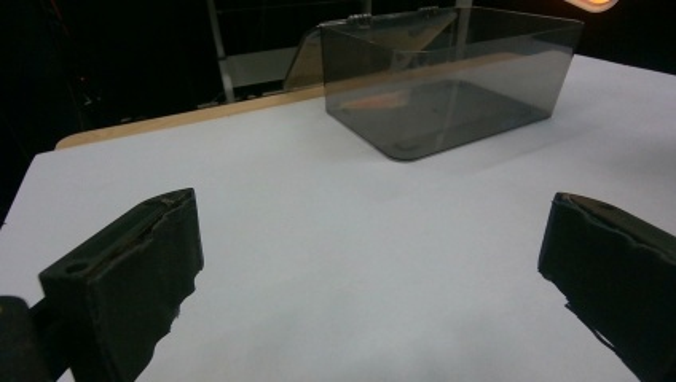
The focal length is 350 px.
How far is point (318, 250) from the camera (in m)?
0.233
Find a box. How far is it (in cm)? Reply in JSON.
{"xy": [447, 88], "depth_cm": 29.5}
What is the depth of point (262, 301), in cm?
20.0
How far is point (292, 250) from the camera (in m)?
0.234
